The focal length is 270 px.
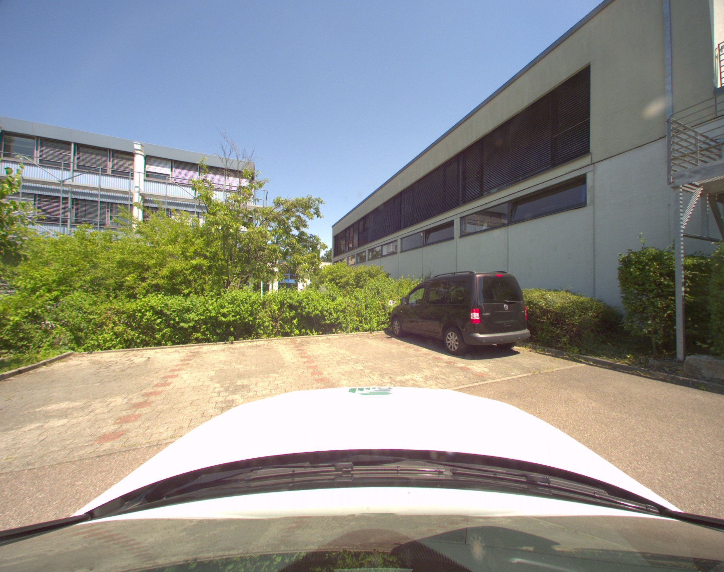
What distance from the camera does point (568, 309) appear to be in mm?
6131

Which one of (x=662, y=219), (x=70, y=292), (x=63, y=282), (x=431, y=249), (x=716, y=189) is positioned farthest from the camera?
(x=431, y=249)

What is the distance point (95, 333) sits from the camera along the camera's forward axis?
268 inches

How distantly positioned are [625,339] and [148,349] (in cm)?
1136

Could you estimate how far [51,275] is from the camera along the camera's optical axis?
24.2ft

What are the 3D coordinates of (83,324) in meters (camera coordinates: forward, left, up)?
(6.56, 6.87, -0.95)

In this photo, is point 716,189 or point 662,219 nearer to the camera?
point 716,189

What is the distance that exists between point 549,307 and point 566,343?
2.83 feet

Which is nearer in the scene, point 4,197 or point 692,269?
point 4,197

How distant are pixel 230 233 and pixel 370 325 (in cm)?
522

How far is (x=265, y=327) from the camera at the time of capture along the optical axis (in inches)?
326

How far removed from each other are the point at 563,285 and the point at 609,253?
1.45 metres

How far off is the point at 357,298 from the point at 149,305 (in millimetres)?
5945

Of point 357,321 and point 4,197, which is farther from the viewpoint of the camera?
point 357,321

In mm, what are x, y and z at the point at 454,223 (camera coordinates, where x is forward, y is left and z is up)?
(13227, -4275, 2950)

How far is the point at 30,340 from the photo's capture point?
629 centimetres

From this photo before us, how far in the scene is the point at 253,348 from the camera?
6.79 metres

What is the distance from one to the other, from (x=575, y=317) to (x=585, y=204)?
13.6 feet

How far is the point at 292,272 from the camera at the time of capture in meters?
11.1

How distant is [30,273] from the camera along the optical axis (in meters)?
7.79

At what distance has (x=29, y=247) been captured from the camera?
16.0 ft

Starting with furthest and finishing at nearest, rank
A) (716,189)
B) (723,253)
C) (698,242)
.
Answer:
(698,242)
(716,189)
(723,253)

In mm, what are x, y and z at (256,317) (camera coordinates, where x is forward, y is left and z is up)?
(8089, 3298, -991)
